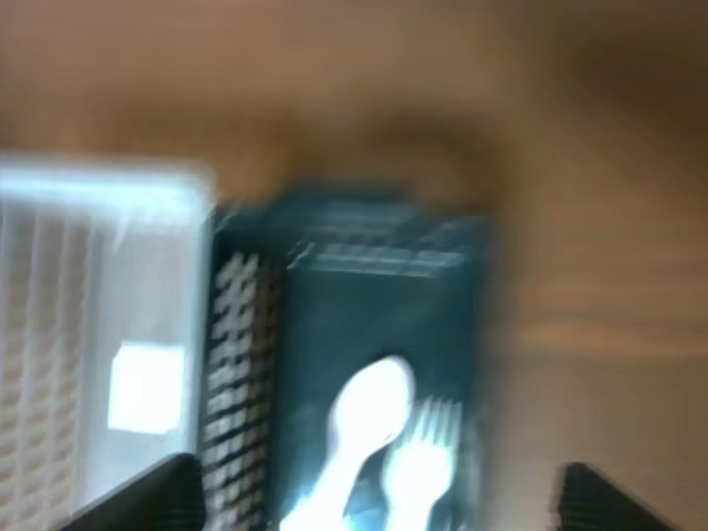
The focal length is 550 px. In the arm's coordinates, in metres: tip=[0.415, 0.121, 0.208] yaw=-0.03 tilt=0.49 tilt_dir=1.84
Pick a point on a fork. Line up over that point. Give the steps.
Fork: at (418, 471)
Where the gripper would land: (438, 377)
Gap right in the image ≈ -0.011 m
Gap up in the image ≈ -0.053 m
Image right, in the arm's axes = (cos(yaw), sin(yaw)) = (cos(-0.03), sin(-0.03)) = (1.000, -0.030)
Image up, in the arm's axes = (-sin(yaw), cos(yaw)) = (0.030, 1.000)
Move = gap right × image right + gap up × image up = -0.011 × (1.000, -0.030) + (-0.053) × (0.030, 1.000) = (-0.013, -0.053) m
Target = tip + move = (0.415, 0.121) + (-0.013, -0.053) = (0.402, 0.068) m
Length of the move = √((-0.013)² + (-0.053)²) = 0.055 m
Lined up before moving (within 0.02 m)? 0.055 ≥ 0.02, so no
